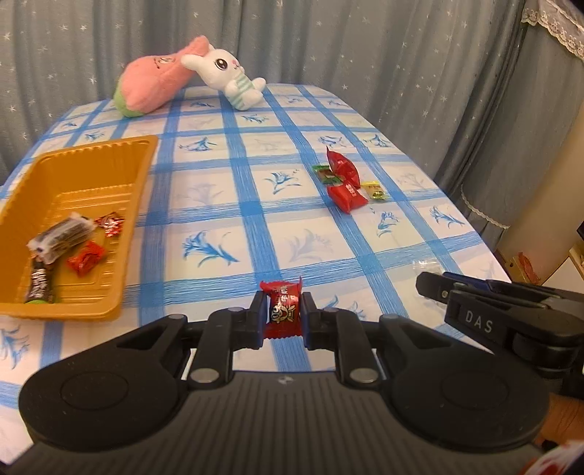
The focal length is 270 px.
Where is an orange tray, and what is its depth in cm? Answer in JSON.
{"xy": [96, 180], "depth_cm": 32.5}
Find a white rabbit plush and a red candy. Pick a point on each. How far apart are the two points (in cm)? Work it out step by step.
White rabbit plush: pixel (218, 68), depth ≈ 46.2 cm
Red candy: pixel (284, 294), depth ≈ 14.6 cm
Offset across the image ≈ 38.1 cm
Depth offset = 46.2 - 14.6 = 31.6 cm
Total distance = √(offset across the image² + depth offset²) = √(38.1² + 31.6²) = 49.5 cm
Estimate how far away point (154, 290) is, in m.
0.243
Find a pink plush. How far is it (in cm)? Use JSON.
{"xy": [149, 81], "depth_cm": 44.1}
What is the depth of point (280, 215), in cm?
33.9
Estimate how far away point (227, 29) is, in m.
0.599
